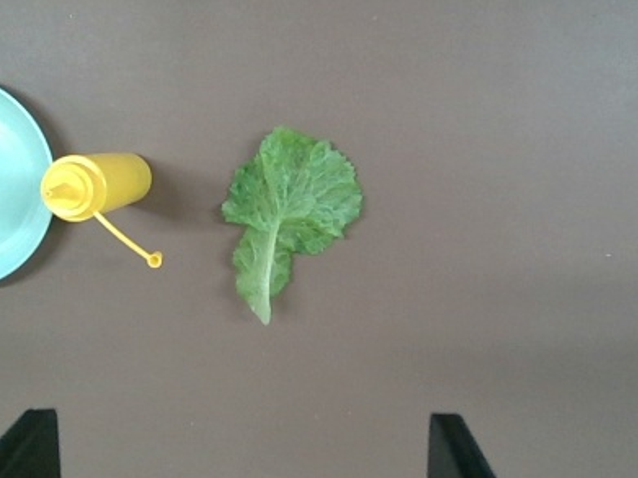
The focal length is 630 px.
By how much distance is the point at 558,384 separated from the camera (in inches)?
24.44

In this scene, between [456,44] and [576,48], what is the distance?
10.9 centimetres

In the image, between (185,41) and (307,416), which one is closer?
(185,41)

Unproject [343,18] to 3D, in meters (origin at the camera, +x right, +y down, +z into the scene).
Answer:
(0.022, -0.200, 0.561)

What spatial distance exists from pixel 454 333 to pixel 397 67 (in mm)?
255

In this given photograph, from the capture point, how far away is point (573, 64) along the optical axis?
57.2cm

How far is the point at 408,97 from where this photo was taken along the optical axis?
0.574 metres

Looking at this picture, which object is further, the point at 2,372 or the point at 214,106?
the point at 2,372

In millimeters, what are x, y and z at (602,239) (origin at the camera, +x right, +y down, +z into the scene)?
(264, -1, 599)

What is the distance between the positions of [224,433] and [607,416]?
14.56 inches

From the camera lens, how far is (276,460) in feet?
2.062

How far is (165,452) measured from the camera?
0.626 meters

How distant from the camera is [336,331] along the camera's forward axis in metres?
0.609

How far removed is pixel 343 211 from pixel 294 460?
0.251m

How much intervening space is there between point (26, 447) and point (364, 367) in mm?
500

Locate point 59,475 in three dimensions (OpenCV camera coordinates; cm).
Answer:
(-6.4, 5.8, 15.5)

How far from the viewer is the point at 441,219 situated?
1.947ft

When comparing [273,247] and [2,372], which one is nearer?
[273,247]

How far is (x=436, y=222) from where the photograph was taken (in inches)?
23.37

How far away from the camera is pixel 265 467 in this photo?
2.066 ft

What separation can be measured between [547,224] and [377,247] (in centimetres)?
15.9
